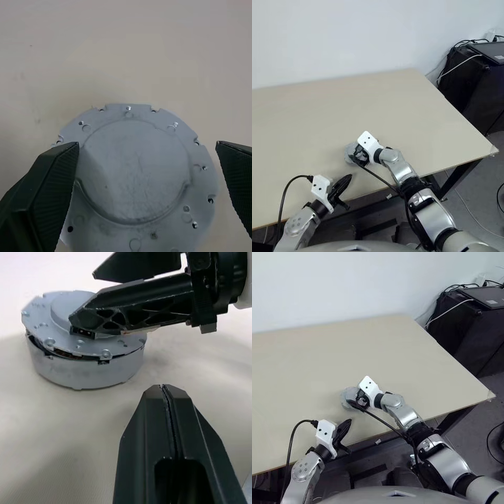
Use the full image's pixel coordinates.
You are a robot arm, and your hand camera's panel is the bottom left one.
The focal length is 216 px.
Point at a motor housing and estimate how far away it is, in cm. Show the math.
Position in the image: (80, 364)
Edges: (26, 342), (147, 336)
Apparent size = √((147 − 26)² + (342 − 336)²) = 121 px
Real size ≈ 8.3 cm
Depth = focal length × real size / apparent size = 216 × 8.3 / 121 = 14.8 cm
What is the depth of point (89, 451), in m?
0.120
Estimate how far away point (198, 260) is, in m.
0.105
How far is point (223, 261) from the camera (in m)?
0.105
